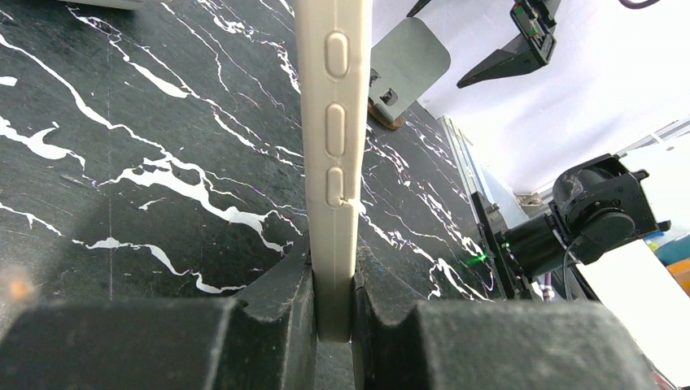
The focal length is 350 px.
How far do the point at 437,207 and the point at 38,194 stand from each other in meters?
0.313

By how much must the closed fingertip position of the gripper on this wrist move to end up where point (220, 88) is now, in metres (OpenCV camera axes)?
(-0.067, -0.082, 0.055)

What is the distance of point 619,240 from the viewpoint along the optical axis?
0.342 meters

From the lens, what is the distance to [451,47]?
0.528 metres

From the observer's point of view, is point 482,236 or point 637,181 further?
point 482,236

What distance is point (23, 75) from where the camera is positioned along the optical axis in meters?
0.125

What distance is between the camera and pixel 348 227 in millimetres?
87

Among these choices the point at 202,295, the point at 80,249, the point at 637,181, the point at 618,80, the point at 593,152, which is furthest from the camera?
the point at 593,152

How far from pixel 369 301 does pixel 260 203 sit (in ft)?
0.363

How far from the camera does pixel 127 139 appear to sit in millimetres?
141

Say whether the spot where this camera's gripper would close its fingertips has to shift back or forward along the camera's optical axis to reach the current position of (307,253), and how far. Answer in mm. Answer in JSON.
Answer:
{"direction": "back", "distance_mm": 35}

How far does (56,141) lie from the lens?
12.0 centimetres

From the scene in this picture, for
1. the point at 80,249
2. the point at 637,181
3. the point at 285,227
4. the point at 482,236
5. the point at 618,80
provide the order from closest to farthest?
the point at 80,249 → the point at 285,227 → the point at 637,181 → the point at 482,236 → the point at 618,80

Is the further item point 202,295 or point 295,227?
point 295,227

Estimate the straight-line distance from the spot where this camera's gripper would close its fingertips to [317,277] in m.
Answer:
0.052

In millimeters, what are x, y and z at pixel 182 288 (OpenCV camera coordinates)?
(-55, 32, 124)

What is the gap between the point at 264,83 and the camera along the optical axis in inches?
9.60

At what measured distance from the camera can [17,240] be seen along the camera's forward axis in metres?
0.098

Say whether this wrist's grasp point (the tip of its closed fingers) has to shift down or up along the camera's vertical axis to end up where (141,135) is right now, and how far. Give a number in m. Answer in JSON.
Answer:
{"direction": "up", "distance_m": 0.044}

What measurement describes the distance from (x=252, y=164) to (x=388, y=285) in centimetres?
12.2

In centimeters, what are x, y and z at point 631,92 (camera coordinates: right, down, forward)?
(48.9, -17.7, 57.9)

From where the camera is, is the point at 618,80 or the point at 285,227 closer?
the point at 285,227

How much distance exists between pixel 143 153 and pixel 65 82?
3.8 centimetres

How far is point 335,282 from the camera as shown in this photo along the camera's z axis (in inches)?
3.88

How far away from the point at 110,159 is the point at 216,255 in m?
0.054

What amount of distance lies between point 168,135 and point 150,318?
14.4 cm

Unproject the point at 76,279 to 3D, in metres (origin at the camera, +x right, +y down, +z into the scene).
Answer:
(-0.077, 0.024, 0.103)
